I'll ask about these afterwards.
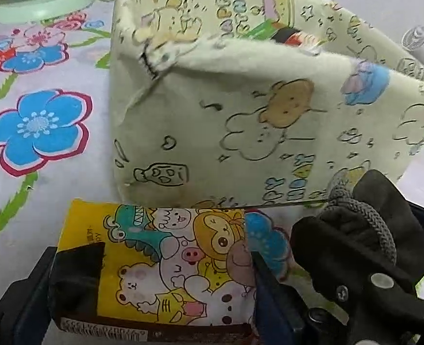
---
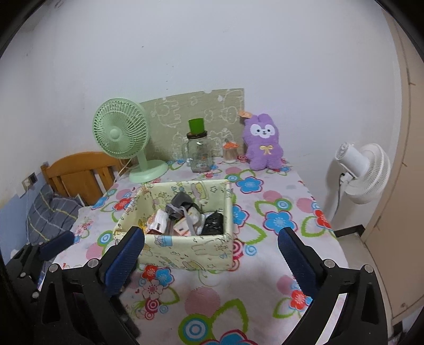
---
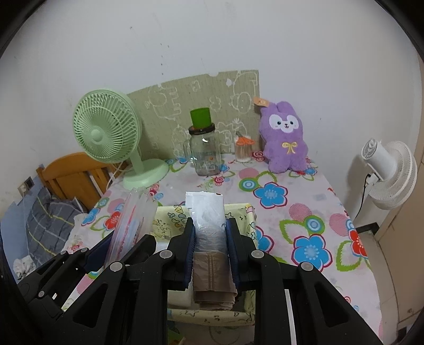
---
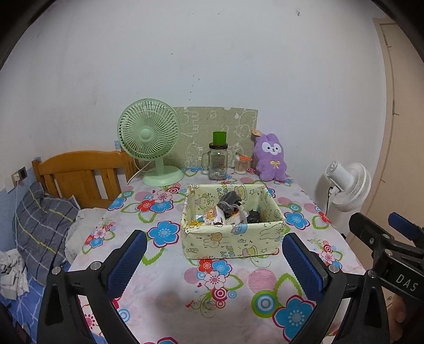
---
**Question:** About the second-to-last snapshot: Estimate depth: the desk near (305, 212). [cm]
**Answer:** Its depth is about 30.3 centimetres.

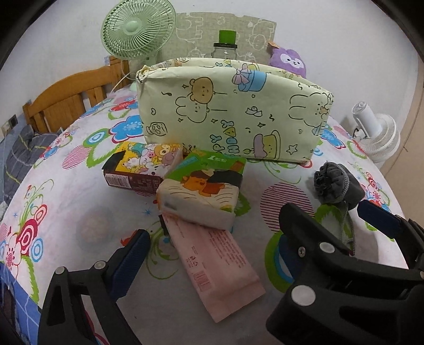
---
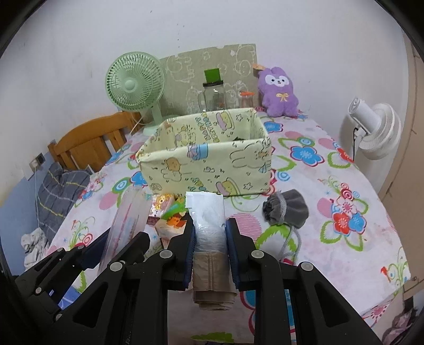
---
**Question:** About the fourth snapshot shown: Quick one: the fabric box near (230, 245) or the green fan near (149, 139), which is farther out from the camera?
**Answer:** The green fan, it's more distant.

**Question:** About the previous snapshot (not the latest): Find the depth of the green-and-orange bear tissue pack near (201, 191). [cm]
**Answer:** The green-and-orange bear tissue pack near (201, 191) sits about 10.8 centimetres away.

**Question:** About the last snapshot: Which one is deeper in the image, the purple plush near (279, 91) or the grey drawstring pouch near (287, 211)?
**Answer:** I'd go with the purple plush.

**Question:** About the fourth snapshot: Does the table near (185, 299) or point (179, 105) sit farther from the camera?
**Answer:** Point (179, 105), by depth.

